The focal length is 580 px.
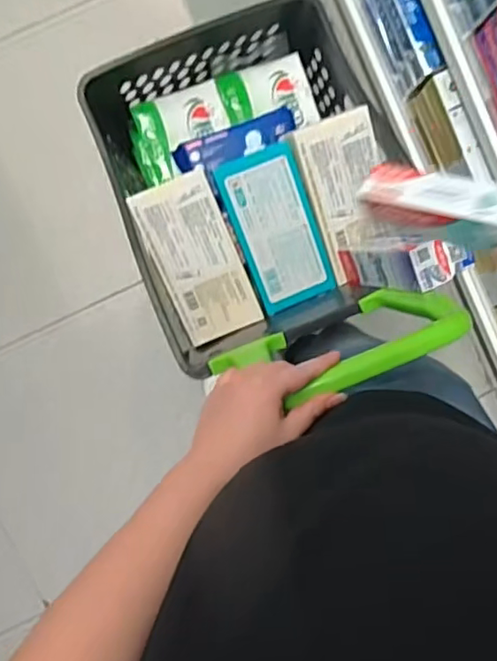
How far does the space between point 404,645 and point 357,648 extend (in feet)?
0.085

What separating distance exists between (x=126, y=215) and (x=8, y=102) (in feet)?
2.070

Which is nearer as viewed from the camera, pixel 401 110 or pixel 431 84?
pixel 431 84

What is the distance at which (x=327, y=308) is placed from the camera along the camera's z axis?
871 mm

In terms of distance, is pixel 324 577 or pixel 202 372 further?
pixel 202 372

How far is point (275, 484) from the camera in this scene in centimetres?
38.3

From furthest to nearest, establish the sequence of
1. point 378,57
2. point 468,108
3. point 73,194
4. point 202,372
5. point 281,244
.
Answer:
point 73,194 > point 378,57 > point 468,108 > point 281,244 > point 202,372

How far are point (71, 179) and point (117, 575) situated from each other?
1077mm

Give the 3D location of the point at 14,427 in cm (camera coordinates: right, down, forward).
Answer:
(-52.3, 21.9, 132.7)

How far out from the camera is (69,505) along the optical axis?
1369 millimetres

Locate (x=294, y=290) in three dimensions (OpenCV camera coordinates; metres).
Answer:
(0.069, -0.059, 0.861)

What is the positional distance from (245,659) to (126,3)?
51.36 inches

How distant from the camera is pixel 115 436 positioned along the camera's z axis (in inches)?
55.62

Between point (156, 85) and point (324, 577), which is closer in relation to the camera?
point (324, 577)

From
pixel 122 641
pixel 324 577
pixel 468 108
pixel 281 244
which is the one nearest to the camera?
pixel 324 577

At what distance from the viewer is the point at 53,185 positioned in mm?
1305

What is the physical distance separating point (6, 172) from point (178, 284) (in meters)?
0.665

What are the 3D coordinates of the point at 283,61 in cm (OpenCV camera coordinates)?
(5.5, -41.1, 90.8)

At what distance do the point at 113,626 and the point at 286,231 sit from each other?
0.585 m

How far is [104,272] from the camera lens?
1.368m

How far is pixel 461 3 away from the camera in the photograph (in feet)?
3.144

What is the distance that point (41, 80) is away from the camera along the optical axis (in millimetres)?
1250

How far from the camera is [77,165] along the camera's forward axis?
4.302ft
